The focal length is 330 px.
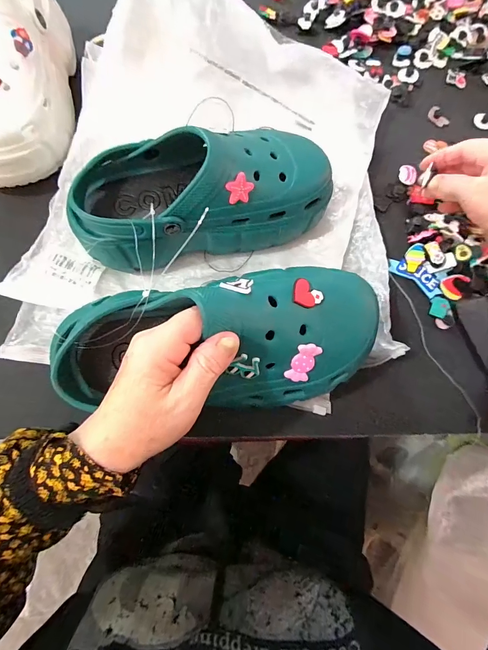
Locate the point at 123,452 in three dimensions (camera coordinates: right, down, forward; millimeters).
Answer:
(-70, 74, 194)

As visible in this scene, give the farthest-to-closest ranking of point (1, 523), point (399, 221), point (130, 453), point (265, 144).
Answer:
point (399, 221) > point (265, 144) > point (1, 523) > point (130, 453)

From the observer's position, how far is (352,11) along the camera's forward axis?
0.469 meters

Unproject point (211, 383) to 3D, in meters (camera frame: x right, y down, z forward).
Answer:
(-0.020, 0.037, 0.209)

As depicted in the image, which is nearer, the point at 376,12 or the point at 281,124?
the point at 281,124

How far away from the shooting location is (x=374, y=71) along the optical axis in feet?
1.479

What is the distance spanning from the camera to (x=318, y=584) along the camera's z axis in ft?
0.870

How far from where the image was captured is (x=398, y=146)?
0.420m

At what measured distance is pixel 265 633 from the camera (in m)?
0.231

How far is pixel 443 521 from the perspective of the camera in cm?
45.3

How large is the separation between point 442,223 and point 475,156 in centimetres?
7.7

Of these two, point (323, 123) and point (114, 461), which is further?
point (323, 123)

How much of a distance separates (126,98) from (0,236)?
298mm

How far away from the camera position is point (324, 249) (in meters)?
0.372

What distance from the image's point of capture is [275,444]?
0.634 m

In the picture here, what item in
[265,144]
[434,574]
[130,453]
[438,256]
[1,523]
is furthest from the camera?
[434,574]

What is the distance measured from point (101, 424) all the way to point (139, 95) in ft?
1.094

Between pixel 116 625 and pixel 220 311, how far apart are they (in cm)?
22.6

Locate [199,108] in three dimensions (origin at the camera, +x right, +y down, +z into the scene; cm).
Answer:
(-4.7, -23.1, 35.4)

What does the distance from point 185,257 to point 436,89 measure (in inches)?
16.54

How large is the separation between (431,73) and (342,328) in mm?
447

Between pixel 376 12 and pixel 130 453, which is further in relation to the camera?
pixel 376 12

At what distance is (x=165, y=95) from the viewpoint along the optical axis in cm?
34.8
